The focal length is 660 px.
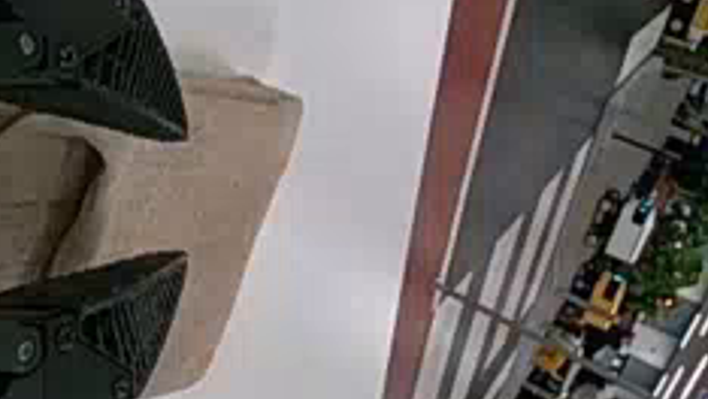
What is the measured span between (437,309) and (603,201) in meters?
4.704

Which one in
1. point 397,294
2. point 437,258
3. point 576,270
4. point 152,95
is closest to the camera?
point 152,95

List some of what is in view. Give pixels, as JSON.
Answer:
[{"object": "towel", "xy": [210, 201]}]

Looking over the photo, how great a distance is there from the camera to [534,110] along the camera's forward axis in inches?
158.73

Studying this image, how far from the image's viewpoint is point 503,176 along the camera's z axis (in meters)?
4.060

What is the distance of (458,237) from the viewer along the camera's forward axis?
3793 millimetres

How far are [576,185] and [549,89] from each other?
7.752ft

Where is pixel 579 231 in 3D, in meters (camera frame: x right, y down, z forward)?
(2.637, 0.371, 7.453)

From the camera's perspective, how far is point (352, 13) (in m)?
0.448

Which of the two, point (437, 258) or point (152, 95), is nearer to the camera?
point (152, 95)

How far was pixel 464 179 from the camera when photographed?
3.401 meters

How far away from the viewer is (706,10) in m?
7.438

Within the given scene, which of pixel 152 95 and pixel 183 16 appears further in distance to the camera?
pixel 183 16

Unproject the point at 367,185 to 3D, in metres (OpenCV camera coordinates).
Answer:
(0.013, -0.012, 0.577)

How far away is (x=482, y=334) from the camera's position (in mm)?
5473

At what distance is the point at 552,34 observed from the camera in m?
3.738

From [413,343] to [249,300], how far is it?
3681mm

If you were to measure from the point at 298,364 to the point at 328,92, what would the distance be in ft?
0.895
